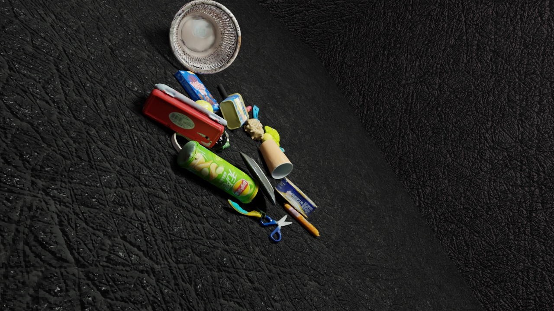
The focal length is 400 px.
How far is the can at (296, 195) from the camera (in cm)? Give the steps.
Edge pixels: (279, 182), (311, 212)
Actual size across the line of sight ≈ 13.9 cm
Apparent size = √((311 - 279)² + (212 - 182)²) = 44 px
Depth = focal length × actual size / apparent size = 400 × 13.9 / 44 = 126.4 cm
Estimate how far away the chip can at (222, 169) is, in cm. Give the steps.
Edge pixels: (181, 149), (257, 194)
Actual size across the line of sight ≈ 22.0 cm
Apparent size = √((257 - 181)² + (194 - 149)²) = 88 px
Depth = focal length × actual size / apparent size = 400 × 22.0 / 88 = 100.0 cm
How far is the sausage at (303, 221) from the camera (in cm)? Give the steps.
Edge pixels: (283, 203), (319, 236)
Actual size across the line of sight ≈ 15.1 cm
Apparent size = √((319 - 283)² + (236 - 203)²) = 49 px
Depth = focal length × actual size / apparent size = 400 × 15.1 / 49 = 123.3 cm
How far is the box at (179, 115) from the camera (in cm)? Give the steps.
Edge pixels: (148, 96), (220, 137)
Actual size across the line of sight ≈ 21.1 cm
Apparent size = √((220 - 148)² + (137 - 96)²) = 83 px
Depth = focal length × actual size / apparent size = 400 × 21.1 / 83 = 101.7 cm
